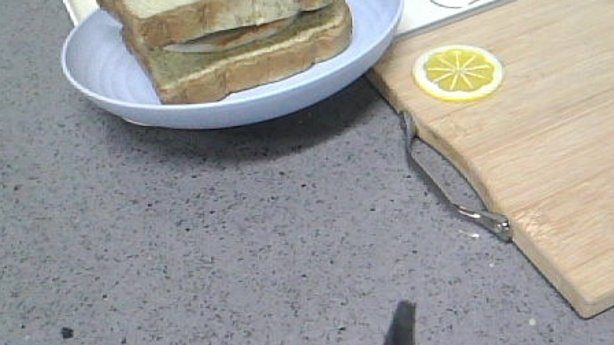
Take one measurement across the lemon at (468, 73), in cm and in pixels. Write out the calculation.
Real size ≈ 5.8 cm
Edges: (413, 73), (502, 73)
Size in pixels = 502 - 413 = 89 px
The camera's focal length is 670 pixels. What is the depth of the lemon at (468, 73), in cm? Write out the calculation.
Depth = focal length * real size / size in pixels = 670 * 5.8 / 89 = 43.7 cm
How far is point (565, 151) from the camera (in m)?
0.388
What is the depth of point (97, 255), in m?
0.375
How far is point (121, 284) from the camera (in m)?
0.361
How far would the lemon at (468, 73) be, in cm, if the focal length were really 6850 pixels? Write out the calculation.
Depth = focal length * real size / size in pixels = 6850 * 5.8 / 89 = 446.4 cm
